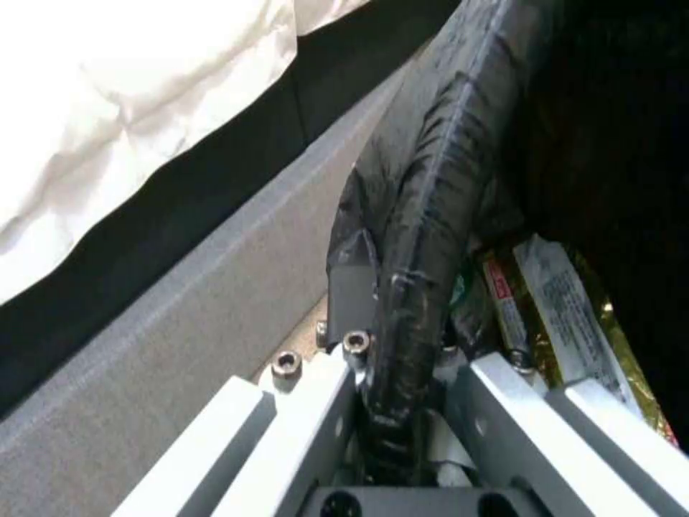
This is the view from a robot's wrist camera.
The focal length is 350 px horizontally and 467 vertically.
### Estimate the real-world distance between point [56, 108] and point [322, 226]. Answer in millimetres.
365

### Along the viewing direction, how far away is point [29, 214]? Answer in millimetres.
279

### Need depth of point [56, 108] from the camera. Answer in millimetres.
270

